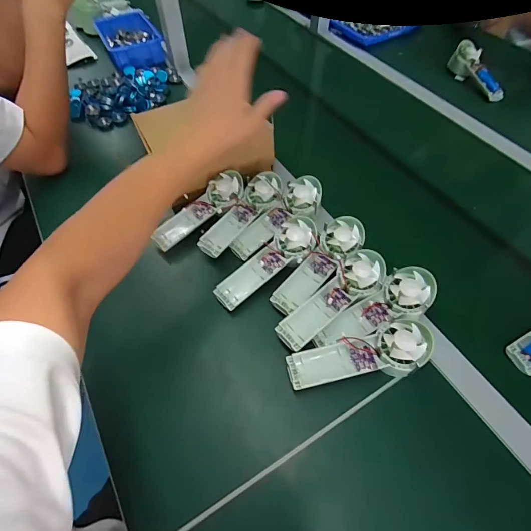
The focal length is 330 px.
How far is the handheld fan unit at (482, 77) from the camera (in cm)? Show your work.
Edges: (448, 60), (504, 96)
Actual size: about 16.1 cm
Size in the image = sqrt((504 - 448)^2 + (96 - 60)^2) = 67 px
Depth = focal length * actual size / size in the image = 330 * 16.1 / 67 = 79.3 cm
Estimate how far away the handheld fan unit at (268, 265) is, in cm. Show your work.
Edges: (223, 307), (313, 222)
Actual size: about 18.1 cm
Size in the image = sqrt((313 - 223)^2 + (307 - 222)^2) = 124 px
Depth = focal length * actual size / size in the image = 330 * 18.1 / 124 = 48.2 cm
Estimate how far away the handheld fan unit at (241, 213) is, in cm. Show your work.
Edges: (203, 252), (278, 177)
Actual size: about 16.9 cm
Size in the image = sqrt((278 - 203)^2 + (252 - 177)^2) = 106 px
Depth = focal length * actual size / size in the image = 330 * 16.9 / 106 = 52.6 cm
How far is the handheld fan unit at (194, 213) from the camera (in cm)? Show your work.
Edges: (157, 247), (241, 177)
Actual size: about 18.2 cm
Size in the image = sqrt((241 - 157)^2 + (247 - 177)^2) = 109 px
Depth = focal length * actual size / size in the image = 330 * 18.2 / 109 = 55.1 cm
